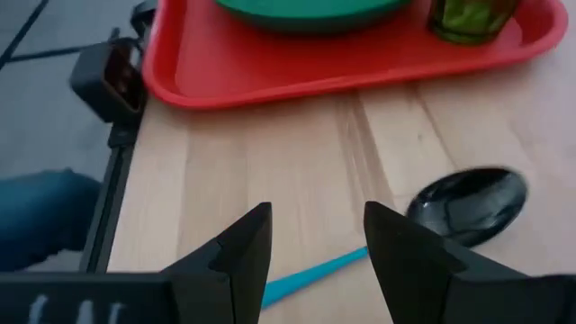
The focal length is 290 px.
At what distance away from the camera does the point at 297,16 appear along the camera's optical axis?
0.758 ft

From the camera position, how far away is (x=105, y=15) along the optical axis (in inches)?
83.48

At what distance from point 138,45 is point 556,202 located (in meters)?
0.359

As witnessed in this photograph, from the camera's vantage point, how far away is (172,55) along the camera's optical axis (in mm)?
284

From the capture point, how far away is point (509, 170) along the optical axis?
157 millimetres

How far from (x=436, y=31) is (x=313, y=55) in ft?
0.359

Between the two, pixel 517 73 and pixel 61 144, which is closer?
pixel 517 73

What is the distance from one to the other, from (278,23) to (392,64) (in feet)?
0.336

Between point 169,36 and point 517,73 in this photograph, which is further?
point 169,36

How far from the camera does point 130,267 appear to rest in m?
0.178

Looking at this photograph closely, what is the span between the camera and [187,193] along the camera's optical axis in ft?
0.666

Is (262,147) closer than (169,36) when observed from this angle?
Yes

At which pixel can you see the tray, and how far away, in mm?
(234,76), 262 mm

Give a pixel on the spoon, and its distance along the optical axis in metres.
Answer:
[468, 202], 0.157 metres

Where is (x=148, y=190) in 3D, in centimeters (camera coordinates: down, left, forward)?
(1.9, 10.1, 20.8)

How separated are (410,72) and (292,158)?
107 mm

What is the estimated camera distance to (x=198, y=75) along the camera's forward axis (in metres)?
0.270

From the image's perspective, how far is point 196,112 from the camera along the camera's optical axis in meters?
0.244

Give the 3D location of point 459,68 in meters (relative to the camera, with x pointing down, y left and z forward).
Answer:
(-0.069, -0.124, 0.210)
